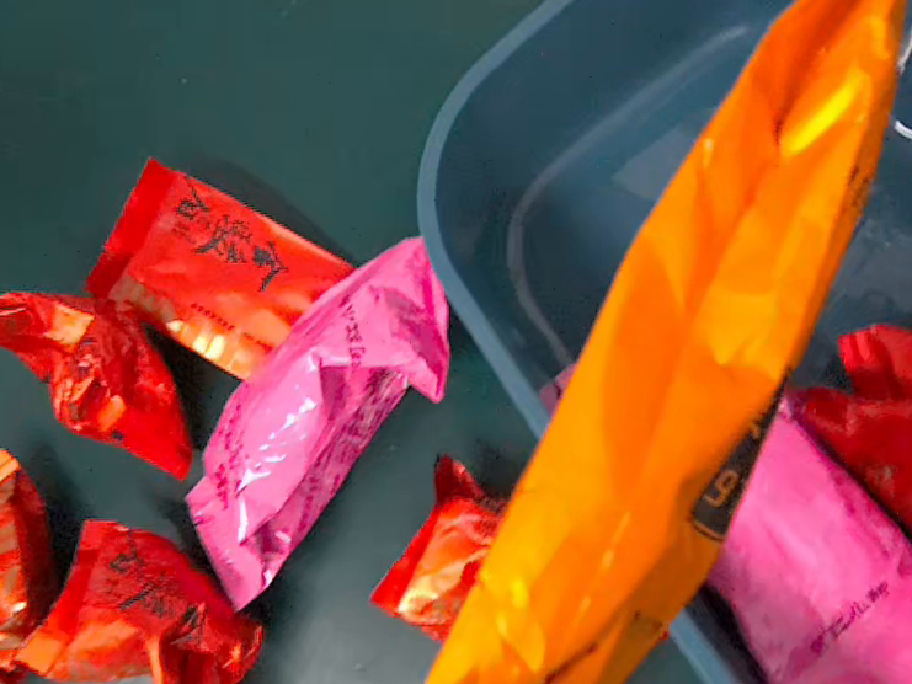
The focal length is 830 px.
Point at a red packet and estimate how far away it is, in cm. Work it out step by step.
Location: (219, 273)
Edge pixels: (178, 340), (253, 209)
Size in the image = √((253 − 178)² + (340 − 209)²) = 151 px
True size ≈ 5.4 cm
Distance = focal length × true size ÷ size in the image = 830 × 5.4 ÷ 151 = 29.7 cm
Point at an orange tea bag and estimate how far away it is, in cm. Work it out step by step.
Location: (539, 658)
Edge pixels: (613, 280), (794, 365)
Size in the image = √((794 − 613)² + (365 − 280)²) = 200 px
True size ≈ 2.1 cm
Distance = focal length × true size ÷ size in the image = 830 × 2.1 ÷ 200 = 8.7 cm
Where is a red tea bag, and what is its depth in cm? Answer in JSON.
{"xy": [137, 616], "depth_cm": 26.3}
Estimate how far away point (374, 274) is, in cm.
27.8
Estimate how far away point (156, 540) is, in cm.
29.3
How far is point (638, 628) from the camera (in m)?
0.10
